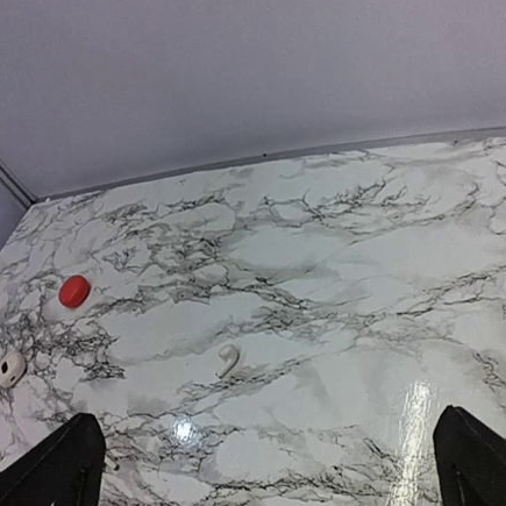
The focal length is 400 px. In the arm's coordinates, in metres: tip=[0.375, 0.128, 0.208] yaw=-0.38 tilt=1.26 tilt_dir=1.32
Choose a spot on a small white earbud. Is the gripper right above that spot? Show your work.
Small white earbud: at (228, 353)
Going straight down, the gripper lands at: (377, 503)
Error right in the image: about -0.117 m
Error up in the image: about 0.146 m
Image right, in the arm's axes = (cos(yaw), sin(yaw)) = (cos(-0.38), sin(-0.38)) = (0.929, -0.371)
Image up, in the arm's axes = (-sin(yaw), cos(yaw)) = (0.371, 0.929)
Move = error right * image right + error up * image up = -0.117 * (0.929, -0.371) + 0.146 * (0.371, 0.929) = (-0.055, 0.179) m
New position = tip + move = (0.375, 0.128) + (-0.055, 0.179) = (0.320, 0.307) m
Distance to move = sqrt((-0.055)^2 + 0.179^2) = 0.187 m
Lined up (within 0.02 m)? 0.187 >= 0.02, so no
